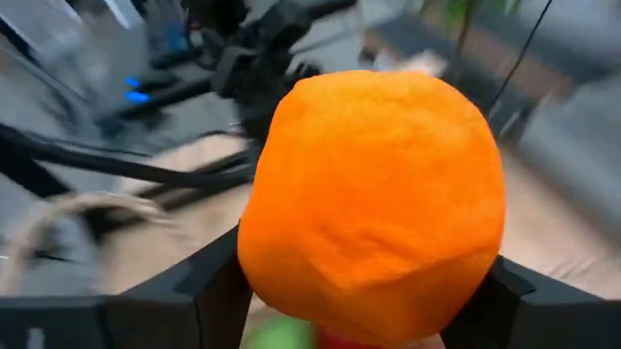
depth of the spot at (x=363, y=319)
70 mm

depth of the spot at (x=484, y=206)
68 mm

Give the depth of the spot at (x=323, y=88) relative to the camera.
77 mm

